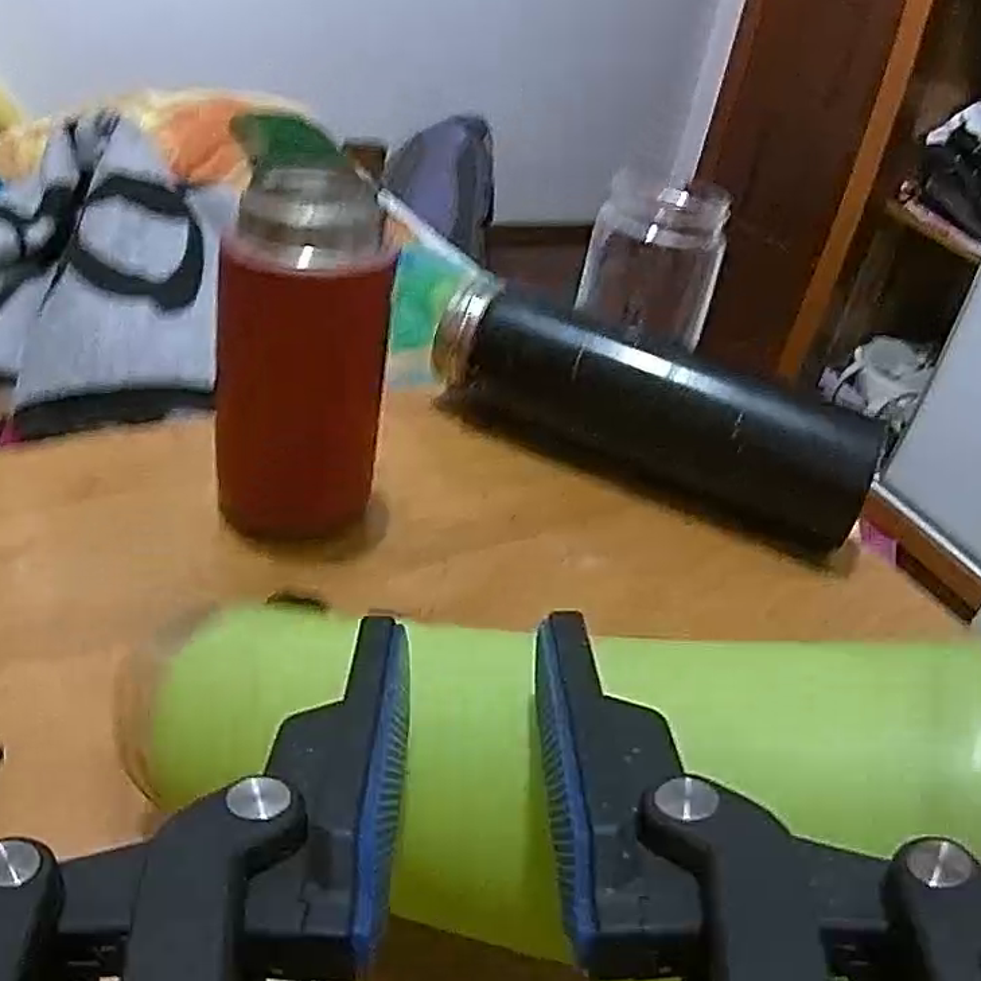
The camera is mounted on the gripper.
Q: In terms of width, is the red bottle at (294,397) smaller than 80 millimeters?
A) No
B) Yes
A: B
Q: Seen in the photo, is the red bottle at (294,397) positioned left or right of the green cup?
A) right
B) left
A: B
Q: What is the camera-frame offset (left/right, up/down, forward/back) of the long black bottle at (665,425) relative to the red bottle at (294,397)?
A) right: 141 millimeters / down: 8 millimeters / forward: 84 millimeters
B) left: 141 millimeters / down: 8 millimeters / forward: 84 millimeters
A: A
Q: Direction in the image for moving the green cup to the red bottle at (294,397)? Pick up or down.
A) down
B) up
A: B
